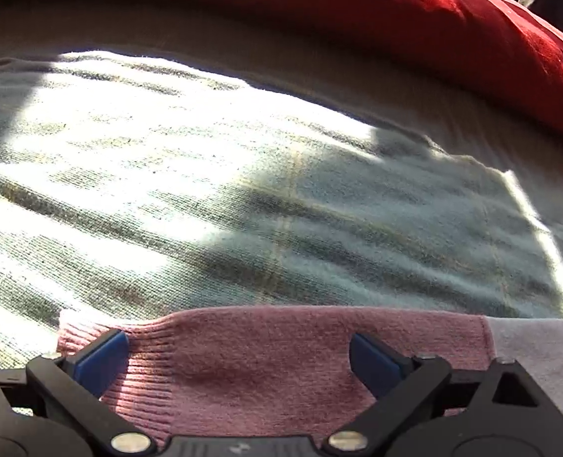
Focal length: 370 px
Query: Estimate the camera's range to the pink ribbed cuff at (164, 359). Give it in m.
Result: 0.136 m
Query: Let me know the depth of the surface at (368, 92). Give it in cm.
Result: 34.8 cm
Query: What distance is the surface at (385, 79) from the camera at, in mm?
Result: 380 mm
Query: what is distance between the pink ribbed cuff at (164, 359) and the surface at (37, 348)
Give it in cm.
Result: 5.6 cm
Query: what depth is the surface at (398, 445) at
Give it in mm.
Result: 57 mm
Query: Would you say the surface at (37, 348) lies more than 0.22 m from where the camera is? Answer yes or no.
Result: no
